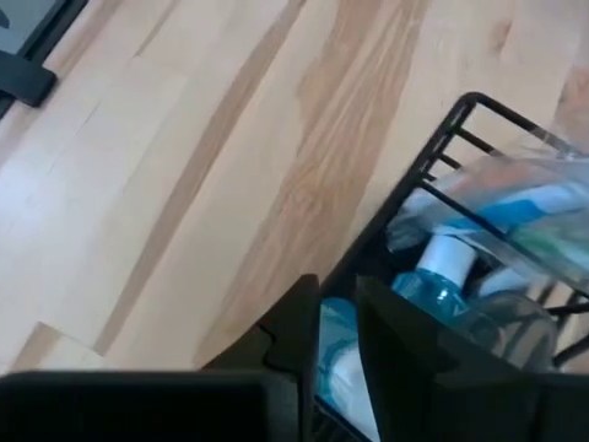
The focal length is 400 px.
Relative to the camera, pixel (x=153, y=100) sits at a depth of two hundred fifty-eight millimetres.
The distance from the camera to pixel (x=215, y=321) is two hundred seventeen millimetres.
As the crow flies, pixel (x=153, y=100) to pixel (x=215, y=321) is one hundred forty-seven millimetres.
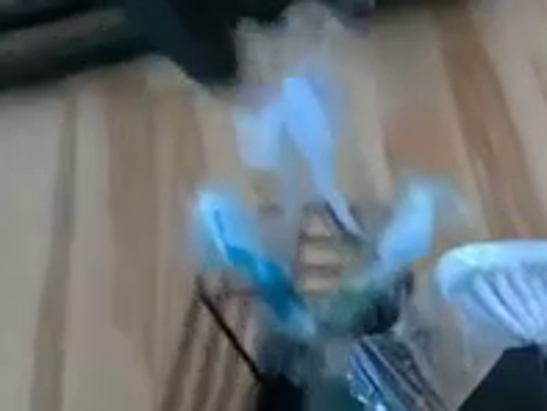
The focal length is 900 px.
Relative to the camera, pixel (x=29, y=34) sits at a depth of six hundred eighteen millimetres.
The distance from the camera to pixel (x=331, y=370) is three hundred twenty-six millimetres.
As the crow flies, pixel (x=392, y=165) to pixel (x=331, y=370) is one hundred eighty-four millimetres.
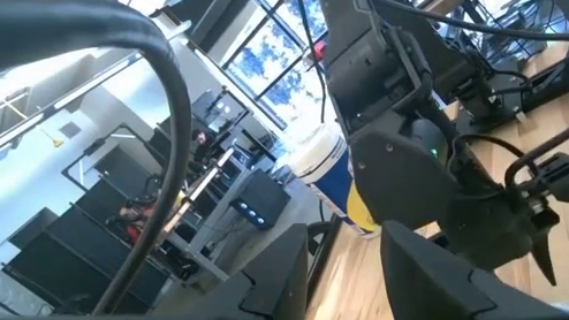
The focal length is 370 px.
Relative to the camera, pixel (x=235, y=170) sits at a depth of four thousand one hundred eighty-one millimetres.
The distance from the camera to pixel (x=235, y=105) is four thousand nine hundred thirty-three millimetres.
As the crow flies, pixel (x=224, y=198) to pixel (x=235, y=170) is three hundred ninety-eight millimetres.
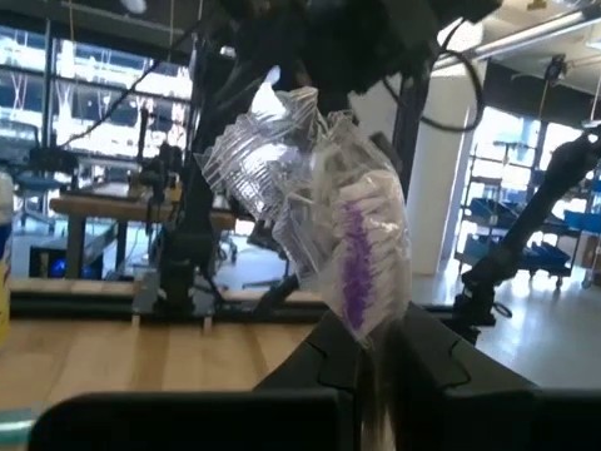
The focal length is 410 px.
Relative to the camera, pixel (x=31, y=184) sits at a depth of three thousand six hundred eleven millimetres.
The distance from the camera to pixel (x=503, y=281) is eight hundred millimetres.
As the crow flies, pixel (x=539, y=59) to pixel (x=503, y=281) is five thousand one hundred ninety-seven millimetres.
